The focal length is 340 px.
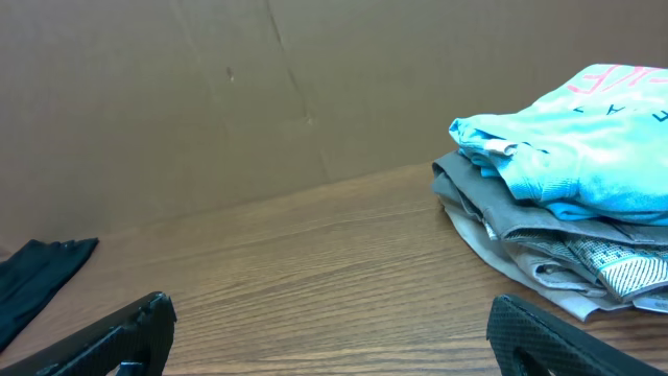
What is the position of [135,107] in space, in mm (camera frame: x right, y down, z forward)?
(-351, -143, 603)

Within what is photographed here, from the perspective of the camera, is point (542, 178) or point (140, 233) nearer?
point (542, 178)

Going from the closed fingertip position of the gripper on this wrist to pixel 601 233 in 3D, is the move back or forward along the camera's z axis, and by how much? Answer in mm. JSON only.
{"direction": "forward", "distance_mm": 142}

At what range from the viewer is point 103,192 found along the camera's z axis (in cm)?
70.4

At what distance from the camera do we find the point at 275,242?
514 mm

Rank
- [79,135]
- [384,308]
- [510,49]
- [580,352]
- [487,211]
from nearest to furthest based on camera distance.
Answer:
[580,352]
[487,211]
[384,308]
[510,49]
[79,135]

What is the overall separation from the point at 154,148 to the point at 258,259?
33.1 cm

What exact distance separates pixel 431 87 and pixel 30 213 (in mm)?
888

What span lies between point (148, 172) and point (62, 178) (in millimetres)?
195

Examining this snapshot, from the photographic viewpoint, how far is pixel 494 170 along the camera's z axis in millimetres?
333

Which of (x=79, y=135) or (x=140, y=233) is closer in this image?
(x=79, y=135)

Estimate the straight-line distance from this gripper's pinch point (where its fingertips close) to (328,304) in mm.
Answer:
287

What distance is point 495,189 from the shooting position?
1.017 feet

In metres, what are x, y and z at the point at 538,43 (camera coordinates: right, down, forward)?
(0.315, -0.218, 0.511)

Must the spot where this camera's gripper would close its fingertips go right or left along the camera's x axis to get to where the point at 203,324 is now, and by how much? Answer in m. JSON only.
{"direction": "left", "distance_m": 0.150}

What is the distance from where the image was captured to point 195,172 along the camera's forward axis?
2.171 ft

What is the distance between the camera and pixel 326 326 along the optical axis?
340 millimetres

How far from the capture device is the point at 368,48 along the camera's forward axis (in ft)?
1.75

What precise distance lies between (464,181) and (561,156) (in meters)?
0.10

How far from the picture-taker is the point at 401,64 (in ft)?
1.77

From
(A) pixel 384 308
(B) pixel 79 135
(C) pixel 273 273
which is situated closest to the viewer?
(A) pixel 384 308

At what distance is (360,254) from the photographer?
16.90 inches

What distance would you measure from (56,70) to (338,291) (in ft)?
2.01

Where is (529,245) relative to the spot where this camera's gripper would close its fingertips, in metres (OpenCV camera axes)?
(0.151, 0.010, 0.161)

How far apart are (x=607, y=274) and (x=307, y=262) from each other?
311 mm

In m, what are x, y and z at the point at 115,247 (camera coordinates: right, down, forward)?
(-0.434, 0.122, 0.676)
